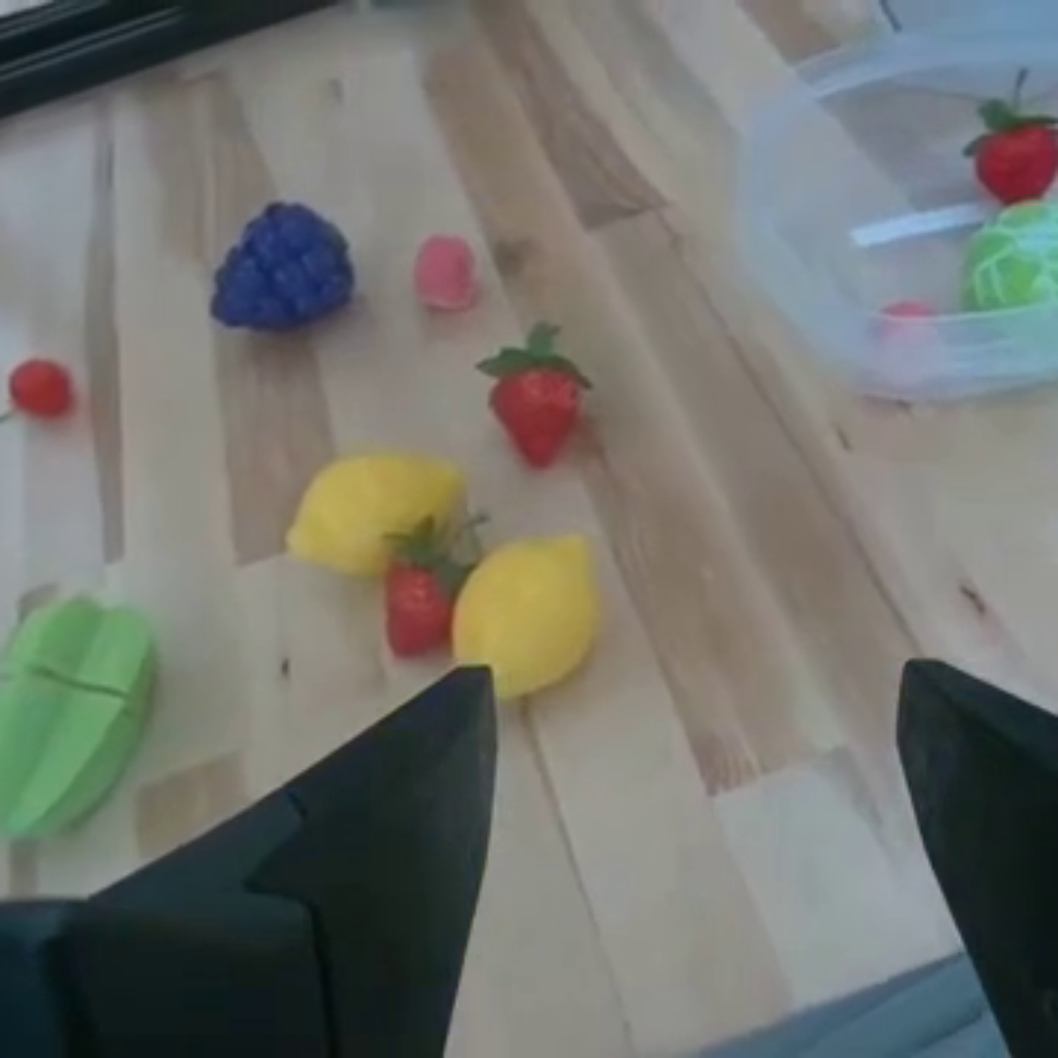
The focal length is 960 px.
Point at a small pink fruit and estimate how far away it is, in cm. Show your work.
Pixel: (445, 260)
Edges: (446, 236), (446, 310)
Apparent size = 310 - 236 = 74 px
True size: about 3.1 cm
Depth = focal length * true size / apparent size = 960 * 3.1 / 74 = 40.2 cm
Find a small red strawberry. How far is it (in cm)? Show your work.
Pixel: (536, 395)
Edges: (510, 347), (568, 435)
Apparent size = sqrt((568 - 510)^2 + (435 - 347)^2) = 105 px
True size: about 3.9 cm
Depth = focal length * true size / apparent size = 960 * 3.9 / 105 = 35.7 cm
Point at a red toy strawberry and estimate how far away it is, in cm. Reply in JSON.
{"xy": [1012, 151], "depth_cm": 37.2}
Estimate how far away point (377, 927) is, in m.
0.068
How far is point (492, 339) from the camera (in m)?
0.408
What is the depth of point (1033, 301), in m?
0.321
